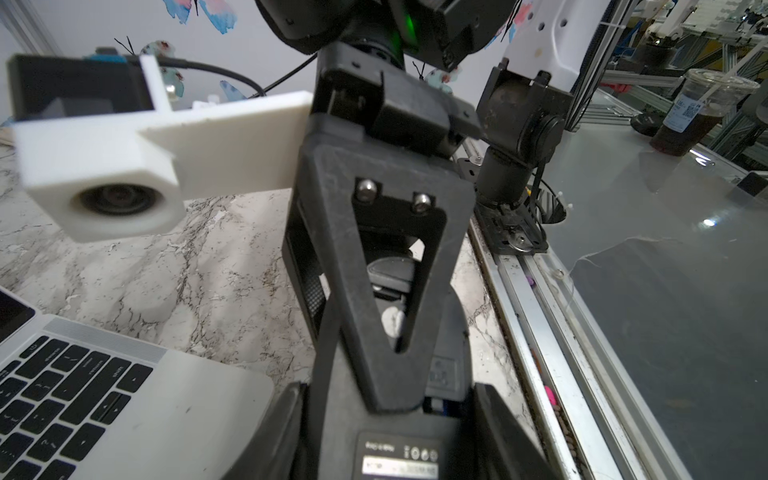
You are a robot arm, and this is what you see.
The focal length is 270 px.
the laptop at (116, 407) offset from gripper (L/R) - left: 19 centimeters
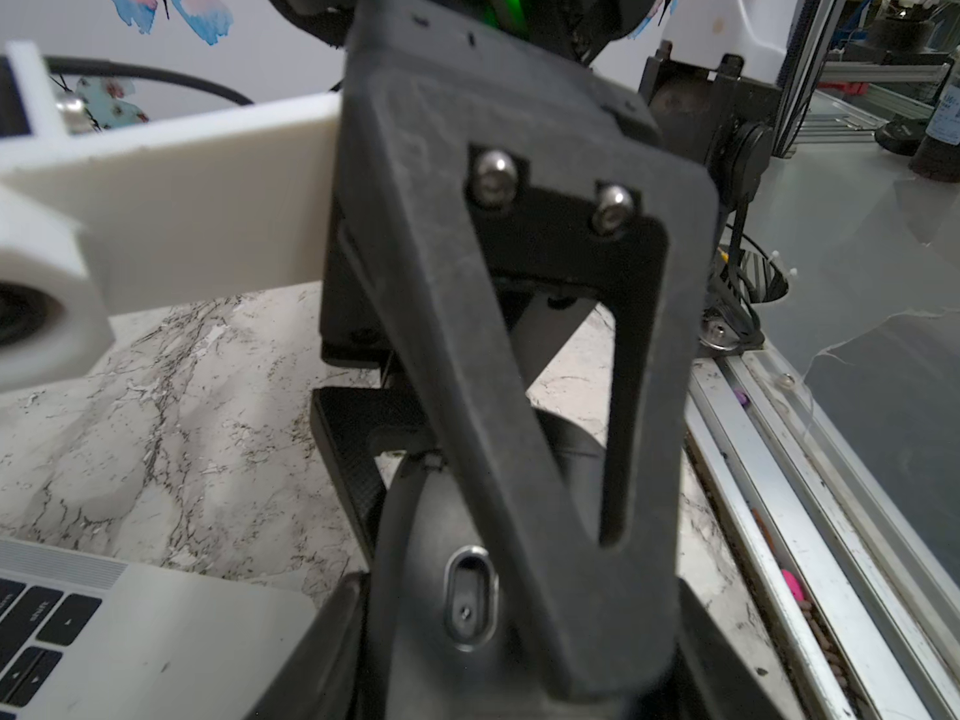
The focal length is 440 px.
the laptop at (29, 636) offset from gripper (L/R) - left: 20 centimeters
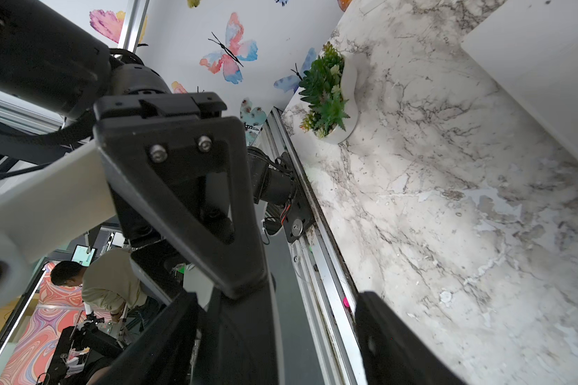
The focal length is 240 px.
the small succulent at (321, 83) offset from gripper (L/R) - right: 8 centimeters
